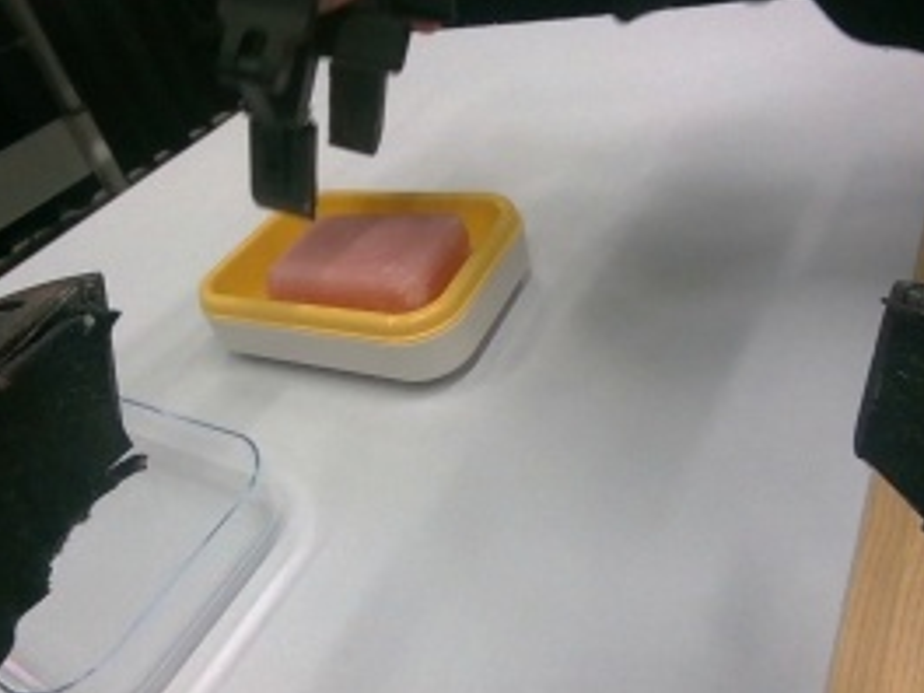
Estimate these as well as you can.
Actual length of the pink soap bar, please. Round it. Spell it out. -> Three inches.
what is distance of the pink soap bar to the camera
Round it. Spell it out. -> Twelve inches.
